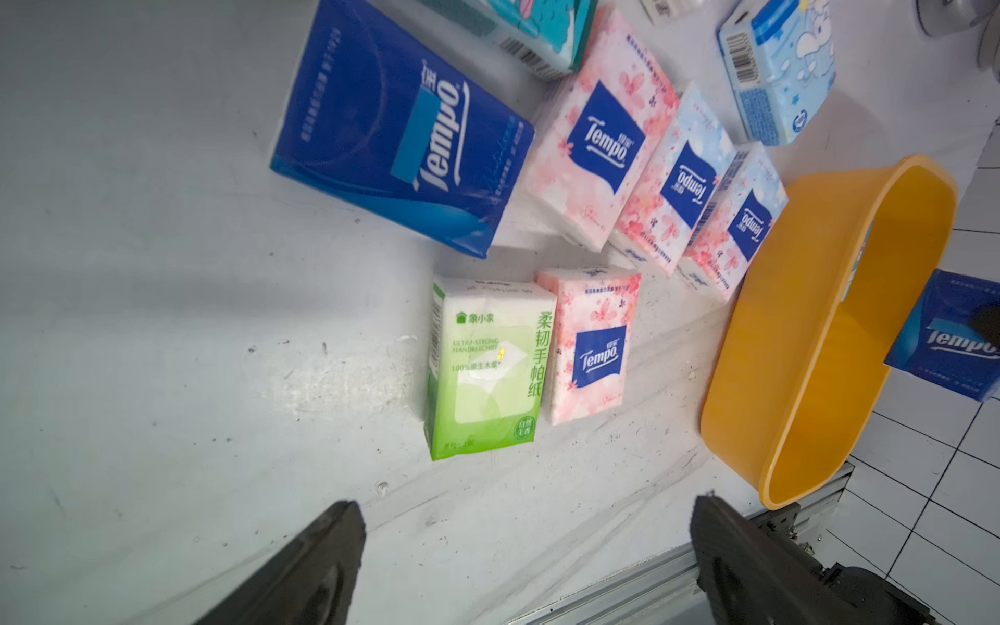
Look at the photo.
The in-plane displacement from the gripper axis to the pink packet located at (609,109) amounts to 38 millimetres right and 92 millimetres up.
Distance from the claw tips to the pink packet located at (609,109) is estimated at 136 millimetres.
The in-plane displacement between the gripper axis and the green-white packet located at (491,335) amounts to 8 millimetres left and 15 millimetres up.
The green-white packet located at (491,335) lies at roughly 144 millimetres from the camera.
